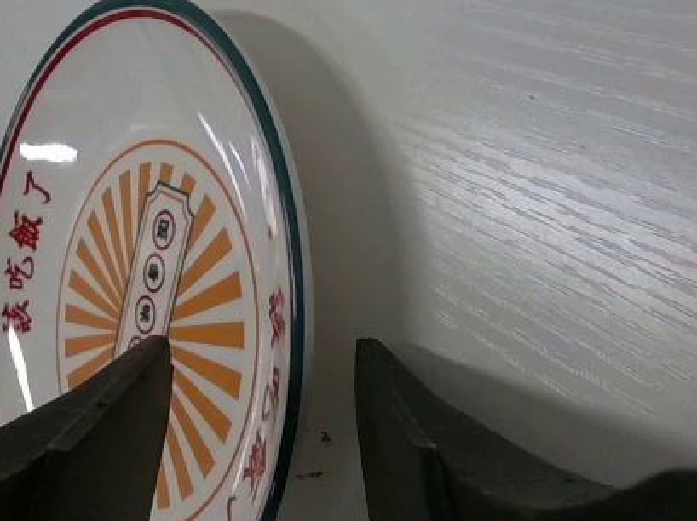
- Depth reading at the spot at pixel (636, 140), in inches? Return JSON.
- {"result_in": 4.6}
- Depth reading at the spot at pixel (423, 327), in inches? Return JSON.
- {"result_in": 5.7}
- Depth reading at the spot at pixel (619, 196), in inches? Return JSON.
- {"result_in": 4.7}
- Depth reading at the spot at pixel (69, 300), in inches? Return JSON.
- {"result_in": 9.8}
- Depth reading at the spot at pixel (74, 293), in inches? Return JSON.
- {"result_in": 9.7}
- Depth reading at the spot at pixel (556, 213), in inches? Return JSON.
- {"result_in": 4.9}
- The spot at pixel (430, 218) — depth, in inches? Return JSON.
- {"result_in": 5.7}
